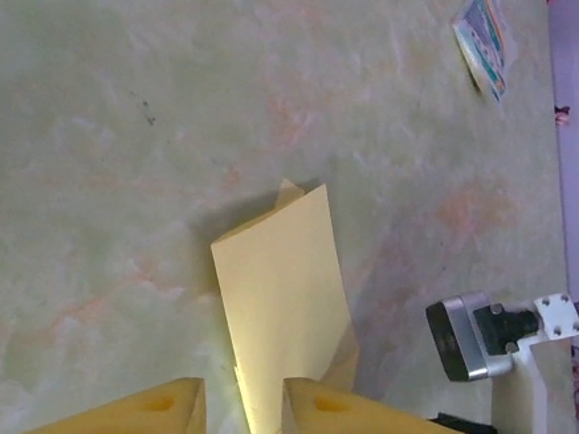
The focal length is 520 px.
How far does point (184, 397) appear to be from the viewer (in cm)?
8.0

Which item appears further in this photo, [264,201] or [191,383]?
[264,201]

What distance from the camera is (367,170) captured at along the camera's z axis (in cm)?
33.5

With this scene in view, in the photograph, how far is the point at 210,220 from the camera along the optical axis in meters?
0.231

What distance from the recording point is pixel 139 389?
0.197 meters

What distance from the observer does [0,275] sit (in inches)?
6.29

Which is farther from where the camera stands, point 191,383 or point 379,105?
point 379,105

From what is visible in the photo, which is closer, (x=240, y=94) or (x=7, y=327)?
(x=7, y=327)

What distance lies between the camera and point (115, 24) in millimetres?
199

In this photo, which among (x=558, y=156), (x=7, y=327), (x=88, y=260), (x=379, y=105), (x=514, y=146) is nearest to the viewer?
(x=7, y=327)

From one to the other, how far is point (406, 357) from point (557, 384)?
0.345 meters

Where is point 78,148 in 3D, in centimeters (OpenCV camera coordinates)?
(-7.7, -2.5, 18.4)

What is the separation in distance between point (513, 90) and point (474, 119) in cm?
12.3

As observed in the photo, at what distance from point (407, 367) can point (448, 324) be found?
3.97 inches

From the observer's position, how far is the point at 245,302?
24.0 cm

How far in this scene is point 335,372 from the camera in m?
0.293

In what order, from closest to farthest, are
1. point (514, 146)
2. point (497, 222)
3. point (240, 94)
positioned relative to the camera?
point (240, 94) → point (497, 222) → point (514, 146)

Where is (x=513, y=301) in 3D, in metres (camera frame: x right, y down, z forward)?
(0.213, 0.080, 0.521)

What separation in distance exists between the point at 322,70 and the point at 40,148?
17.9 cm

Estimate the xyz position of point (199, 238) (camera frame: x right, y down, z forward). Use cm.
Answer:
(-4.0, 0.9, 22.5)

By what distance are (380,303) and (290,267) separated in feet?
0.305

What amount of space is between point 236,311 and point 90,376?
0.072 metres

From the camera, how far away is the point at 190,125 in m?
0.225
